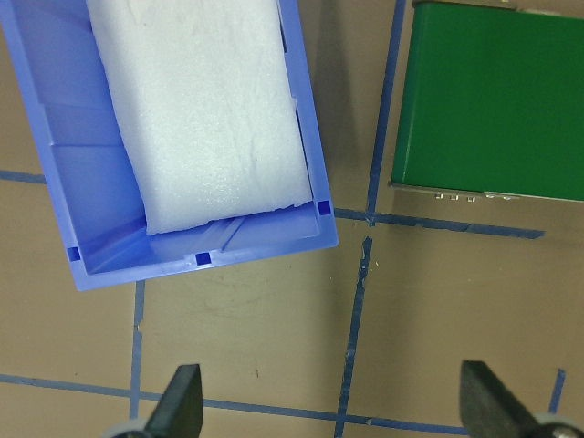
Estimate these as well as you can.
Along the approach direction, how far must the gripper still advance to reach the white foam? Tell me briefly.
Approx. 10.0 inches.
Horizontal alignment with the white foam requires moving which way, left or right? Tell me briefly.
Left, no doubt.
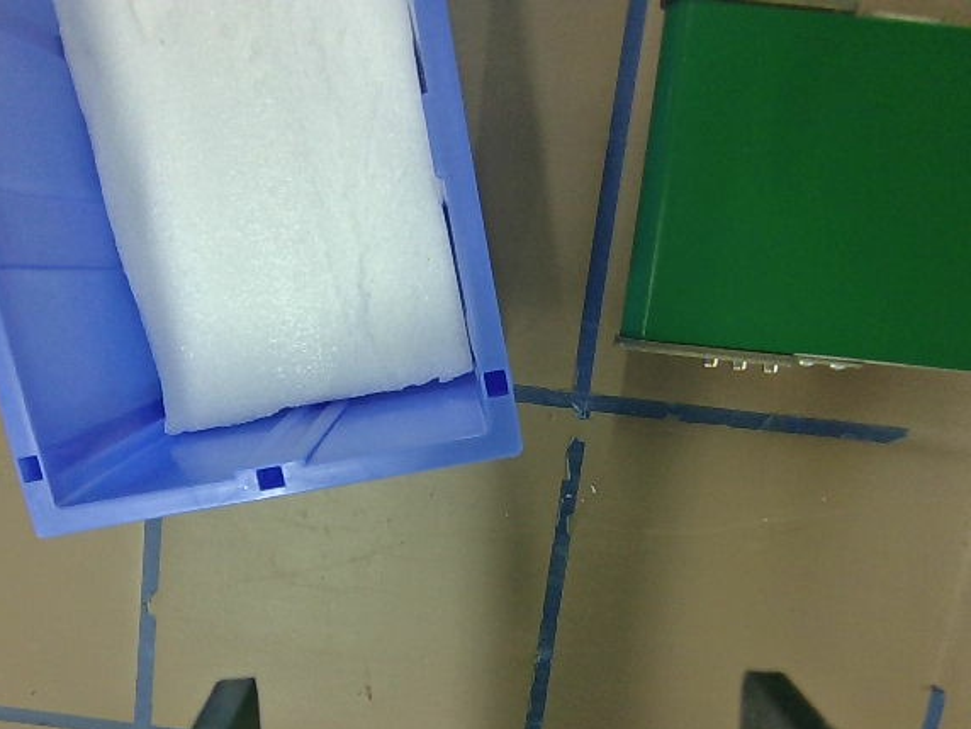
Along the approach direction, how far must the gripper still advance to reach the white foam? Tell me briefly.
Approx. 10.0 inches.
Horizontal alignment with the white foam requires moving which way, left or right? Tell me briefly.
Left, no doubt.
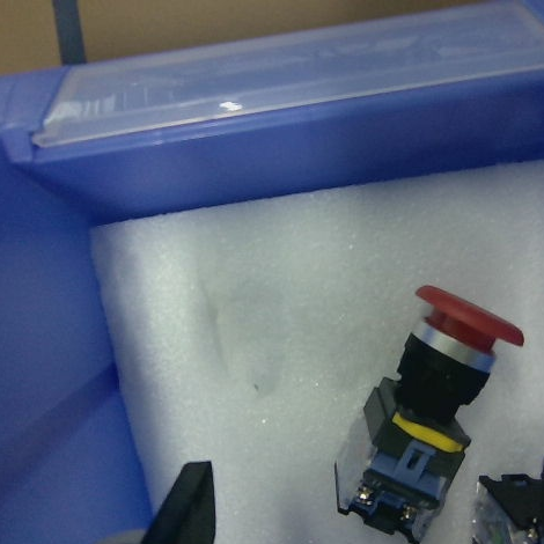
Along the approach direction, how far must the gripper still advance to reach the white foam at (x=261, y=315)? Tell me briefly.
Approx. 1.8 inches.
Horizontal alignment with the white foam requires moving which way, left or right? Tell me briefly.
Left, no doubt.
